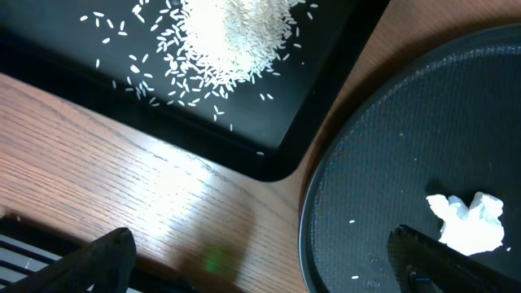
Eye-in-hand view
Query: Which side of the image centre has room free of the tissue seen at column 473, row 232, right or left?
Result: left
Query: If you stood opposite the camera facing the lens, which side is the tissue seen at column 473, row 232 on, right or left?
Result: left
